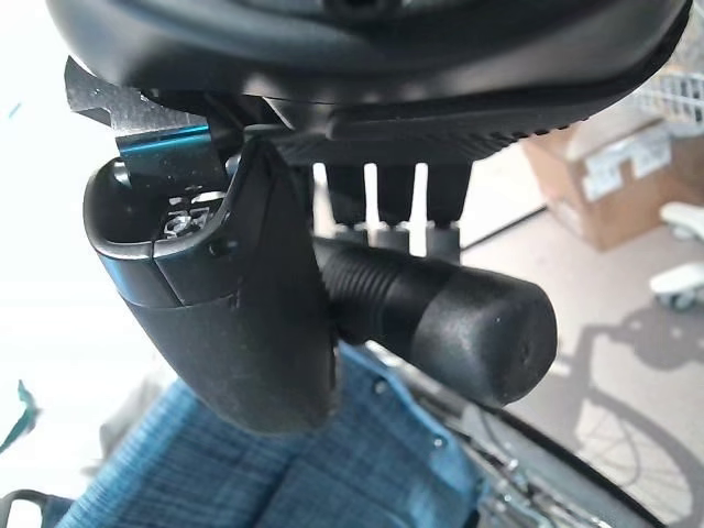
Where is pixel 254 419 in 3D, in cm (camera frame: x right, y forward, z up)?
(-2.3, 8.0, -3.5)

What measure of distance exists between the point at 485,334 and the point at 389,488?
0.267 meters

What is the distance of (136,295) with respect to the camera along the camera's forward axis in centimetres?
6.0

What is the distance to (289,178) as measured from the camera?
0.070m

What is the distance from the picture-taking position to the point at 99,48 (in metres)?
0.046

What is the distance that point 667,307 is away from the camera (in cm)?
70.7

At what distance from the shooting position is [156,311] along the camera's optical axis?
0.203ft

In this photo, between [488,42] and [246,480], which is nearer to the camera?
[488,42]

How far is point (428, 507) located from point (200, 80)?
0.361 metres

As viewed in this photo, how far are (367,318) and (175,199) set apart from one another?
5.0 centimetres

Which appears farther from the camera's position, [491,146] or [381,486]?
[381,486]

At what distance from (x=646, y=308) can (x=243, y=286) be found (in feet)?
3.128

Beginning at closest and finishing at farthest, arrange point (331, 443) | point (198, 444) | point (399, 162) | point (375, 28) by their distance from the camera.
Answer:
point (375, 28), point (399, 162), point (198, 444), point (331, 443)

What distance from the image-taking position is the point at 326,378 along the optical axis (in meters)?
0.084

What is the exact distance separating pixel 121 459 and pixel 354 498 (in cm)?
16.9

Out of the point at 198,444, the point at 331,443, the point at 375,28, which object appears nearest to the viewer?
the point at 375,28

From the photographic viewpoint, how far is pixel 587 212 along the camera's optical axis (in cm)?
85.1

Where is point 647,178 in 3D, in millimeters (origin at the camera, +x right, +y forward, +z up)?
(690, 770, 219)

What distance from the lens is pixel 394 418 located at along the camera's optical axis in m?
0.281

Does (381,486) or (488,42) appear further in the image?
(381,486)

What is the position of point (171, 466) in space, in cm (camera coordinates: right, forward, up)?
(-9.4, 17.3, -10.2)

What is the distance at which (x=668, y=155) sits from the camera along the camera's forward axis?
0.730 m
